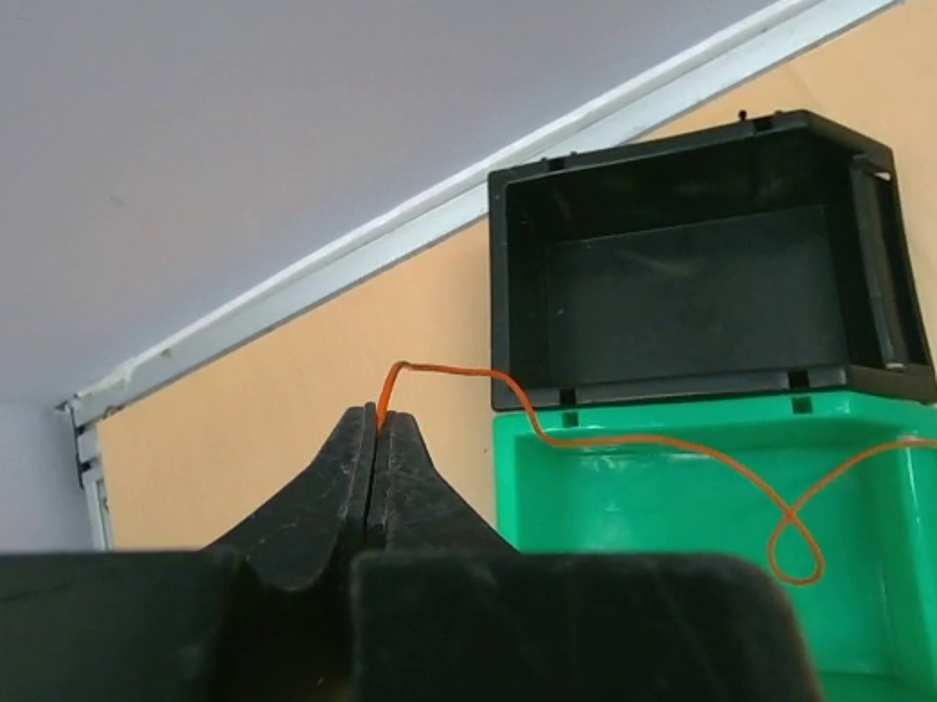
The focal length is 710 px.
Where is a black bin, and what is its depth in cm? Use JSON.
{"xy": [718, 261], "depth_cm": 36.3}
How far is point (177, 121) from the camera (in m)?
0.335
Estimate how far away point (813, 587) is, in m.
0.313
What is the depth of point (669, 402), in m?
0.287
